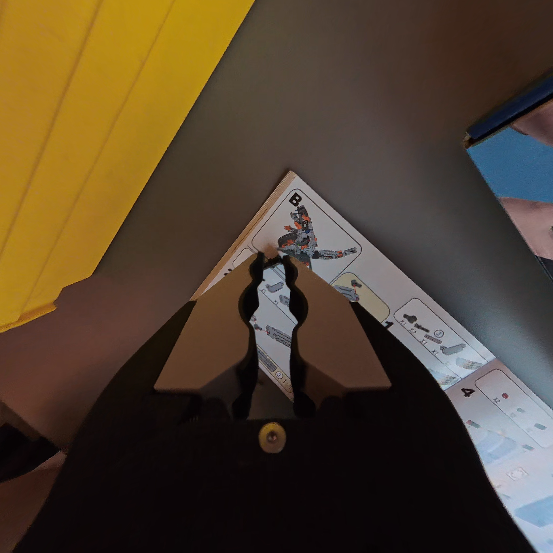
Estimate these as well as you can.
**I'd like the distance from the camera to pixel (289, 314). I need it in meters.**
Pixel (289, 314) sits about 0.170 meters away.

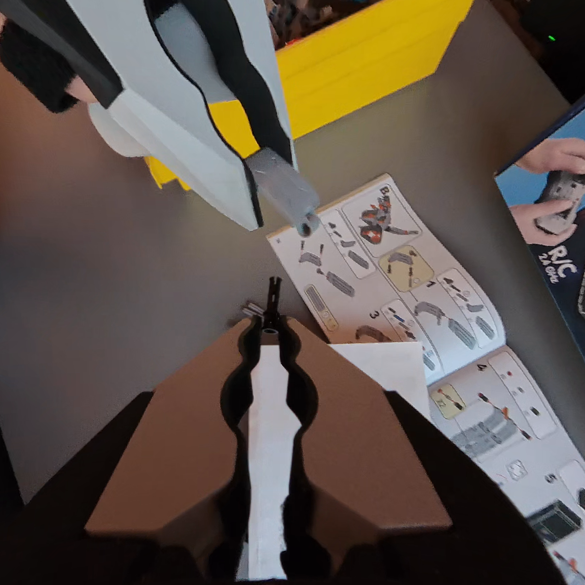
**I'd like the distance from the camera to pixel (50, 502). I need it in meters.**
Pixel (50, 502) sits about 0.061 meters away.

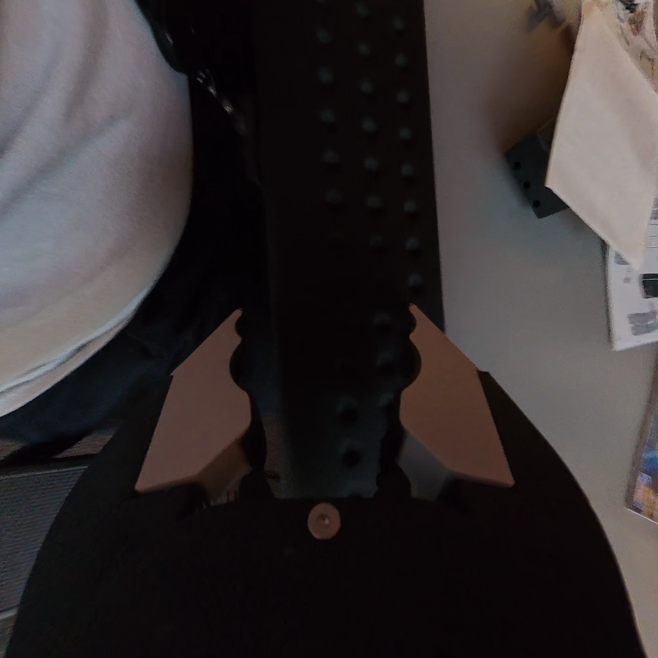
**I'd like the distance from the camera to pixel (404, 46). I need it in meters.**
Pixel (404, 46) sits about 0.161 meters away.

